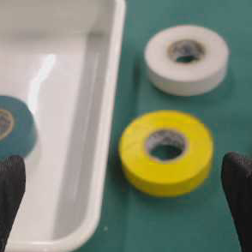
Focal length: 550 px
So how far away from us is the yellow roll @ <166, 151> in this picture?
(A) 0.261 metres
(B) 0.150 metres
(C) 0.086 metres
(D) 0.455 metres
D

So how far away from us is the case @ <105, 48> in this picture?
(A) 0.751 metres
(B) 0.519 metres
B

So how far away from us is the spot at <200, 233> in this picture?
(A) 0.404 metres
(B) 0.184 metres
A

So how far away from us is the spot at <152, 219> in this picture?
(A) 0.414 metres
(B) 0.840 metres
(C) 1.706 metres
A

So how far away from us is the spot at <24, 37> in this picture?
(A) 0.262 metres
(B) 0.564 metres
B

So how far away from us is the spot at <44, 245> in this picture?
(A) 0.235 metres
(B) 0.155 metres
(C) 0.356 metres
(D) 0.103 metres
C

